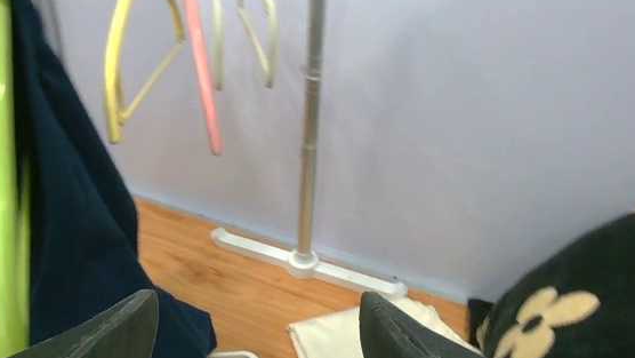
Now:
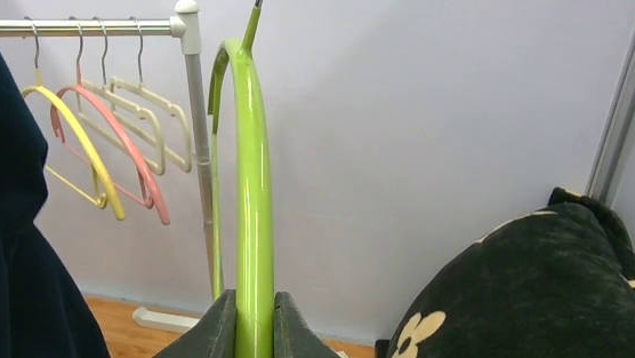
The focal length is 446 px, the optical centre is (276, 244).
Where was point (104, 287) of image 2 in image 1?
[183, 201]
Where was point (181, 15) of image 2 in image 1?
out of view
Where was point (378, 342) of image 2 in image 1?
[472, 302]
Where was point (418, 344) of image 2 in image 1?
[555, 328]
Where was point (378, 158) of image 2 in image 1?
[520, 91]
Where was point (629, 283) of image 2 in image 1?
out of view
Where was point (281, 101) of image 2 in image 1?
[411, 8]
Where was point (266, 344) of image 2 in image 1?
moved
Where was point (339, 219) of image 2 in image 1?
[455, 159]
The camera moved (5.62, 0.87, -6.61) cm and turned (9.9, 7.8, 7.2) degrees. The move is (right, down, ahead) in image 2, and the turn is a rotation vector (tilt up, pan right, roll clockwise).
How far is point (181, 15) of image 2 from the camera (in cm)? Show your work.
In image 1: out of view, so can't triangulate
Depth by eye ~ 55.7 cm
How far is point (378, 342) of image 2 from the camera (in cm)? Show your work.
In image 1: (472, 302)
Lens distortion: small
Without the rotation = (472, 302) rotated by (-9.9, -7.8, -7.2) degrees = (419, 357)
Shift in x = 419 - 378 = 41 px
Pixels from centre = 419 - 276 = 143 px
Depth = (focal length * move right - pixels from centre * move ahead) / shift = (446 * 5.62 - 143 * (-6.61)) / 41 = (2506.52 - (-945.23)) / 41 = 3451.75 / 41 = 84.2 cm
